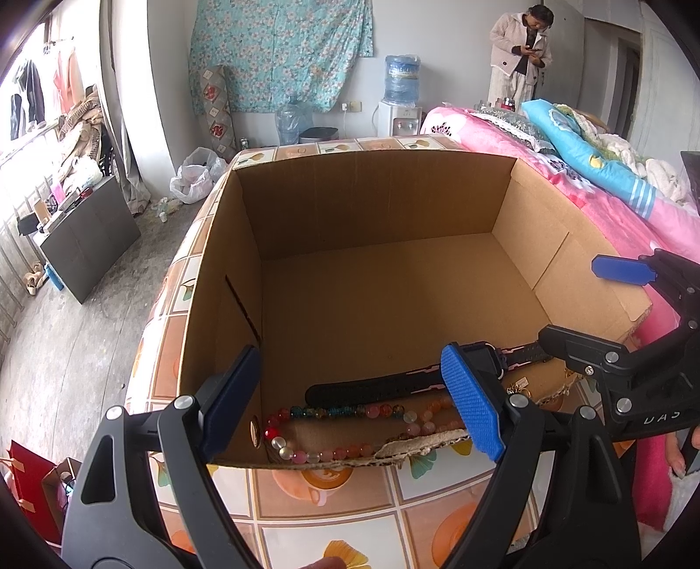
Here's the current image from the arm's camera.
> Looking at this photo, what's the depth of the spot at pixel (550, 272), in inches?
About 9.4 in.
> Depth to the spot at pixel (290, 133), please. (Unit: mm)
About 1691 mm.
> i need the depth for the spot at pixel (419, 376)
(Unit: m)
About 0.209 m.
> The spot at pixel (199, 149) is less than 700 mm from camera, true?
No.
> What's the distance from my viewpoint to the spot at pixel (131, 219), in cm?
About 109.6 cm.
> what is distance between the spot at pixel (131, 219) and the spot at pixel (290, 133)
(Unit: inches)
About 48.0 in.
